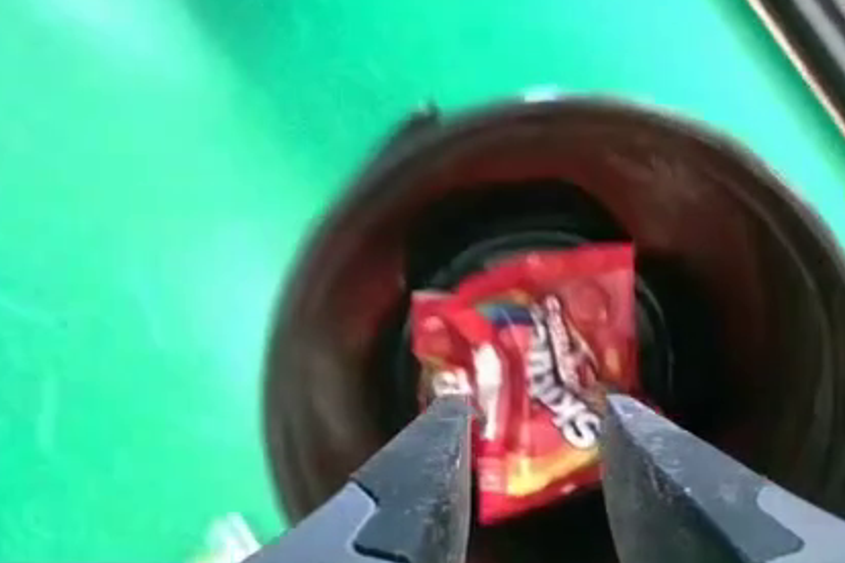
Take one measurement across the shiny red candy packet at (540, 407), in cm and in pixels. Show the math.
Actual size: about 8.8 cm
Endpoints: (515, 258), (557, 499)
Size in the image = sqrt((557 - 515)^2 + (499 - 258)^2) = 245 px
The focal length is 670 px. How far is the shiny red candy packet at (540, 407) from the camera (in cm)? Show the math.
Depth = focal length * actual size / size in the image = 670 * 8.8 / 245 = 24.1 cm
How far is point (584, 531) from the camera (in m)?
0.234
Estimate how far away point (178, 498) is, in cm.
26.9
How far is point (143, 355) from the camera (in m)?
0.269
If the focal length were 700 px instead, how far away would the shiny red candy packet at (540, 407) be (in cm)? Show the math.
Depth = focal length * actual size / size in the image = 700 * 8.8 / 245 = 25.1 cm
